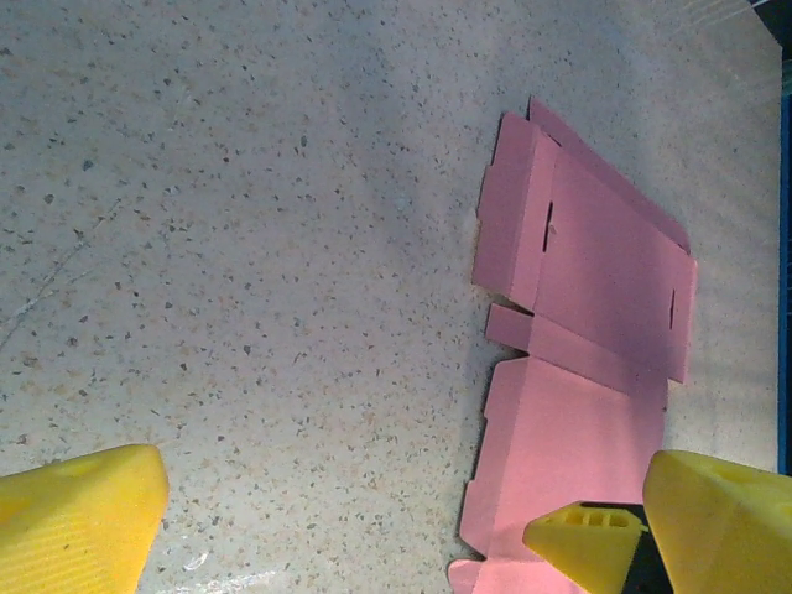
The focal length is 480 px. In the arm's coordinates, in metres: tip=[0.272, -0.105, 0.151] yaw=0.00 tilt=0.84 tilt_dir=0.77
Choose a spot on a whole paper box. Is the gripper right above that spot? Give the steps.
Whole paper box: pixel (594, 322)
Going straight down, the gripper lands at: (198, 395)
Gap right in the image ~ 0.298 m
Gap up in the image ~ 0.036 m
Image right, in the arm's axes = (cos(yaw), sin(yaw)) = (cos(0.00), sin(0.00)) = (1.000, 0.000)
Image up, in the arm's axes = (-sin(yaw), cos(yaw)) = (0.000, 1.000)
Move = gap right * image right + gap up * image up = 0.298 * (1.000, 0.000) + 0.036 * (0.000, 1.000) = (0.298, 0.036) m
New position = tip + move = (0.272, -0.105) + (0.298, 0.036) = (0.570, -0.069) m
Length of the move = sqrt(0.298**2 + 0.036**2) = 0.300 m
Lined up (within 0.02 m)? 0.300 >= 0.02, so no
